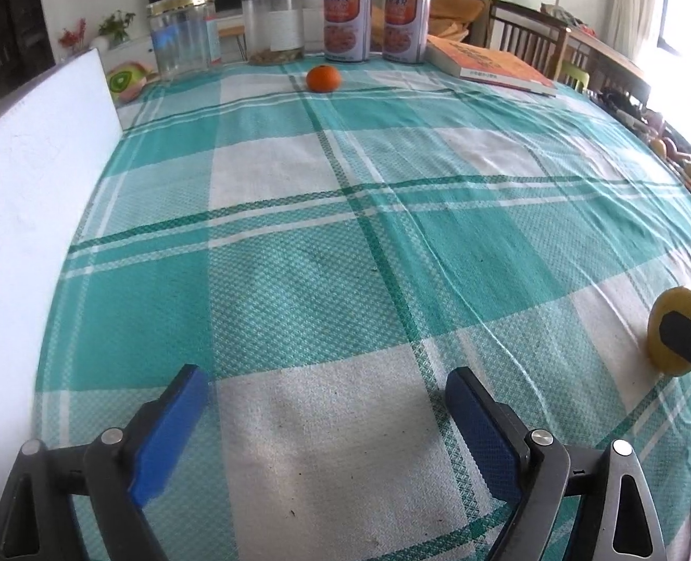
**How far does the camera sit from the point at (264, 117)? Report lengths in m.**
0.242 m from the camera.

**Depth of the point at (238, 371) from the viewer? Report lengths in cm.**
Roughly 11.5 cm.

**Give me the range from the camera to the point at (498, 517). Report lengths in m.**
Close to 0.083 m.

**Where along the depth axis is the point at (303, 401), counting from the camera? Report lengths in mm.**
Somewhere near 109 mm.

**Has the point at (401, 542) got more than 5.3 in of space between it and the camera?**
no

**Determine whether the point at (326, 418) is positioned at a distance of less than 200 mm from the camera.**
yes

